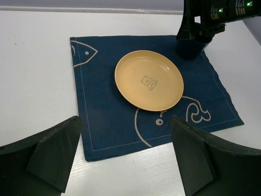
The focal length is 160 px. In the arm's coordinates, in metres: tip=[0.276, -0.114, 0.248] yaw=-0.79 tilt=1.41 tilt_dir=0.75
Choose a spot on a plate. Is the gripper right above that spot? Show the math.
Plate: pixel (149, 79)
Where the gripper would land: (108, 159)
Gap right in the picture ≈ 0.103 m
Gap up in the picture ≈ 0.222 m
Picture right, in the arm's axes = (cos(yaw), sin(yaw)) = (cos(-0.79), sin(-0.79)) = (0.704, -0.710)
Picture up, in the arm's axes = (-sin(yaw), cos(yaw)) = (0.710, 0.704)
Move = gap right × picture right + gap up × picture up = 0.103 × (0.704, -0.710) + 0.222 × (0.710, 0.704) = (0.230, 0.083) m
Goal = tip + move = (0.276, -0.114) + (0.230, 0.083) = (0.506, -0.031) m
Length of the move = √(0.230² + 0.083²) = 0.245 m
Lined up (within 0.02 m)? 0.245 ≥ 0.02, so no
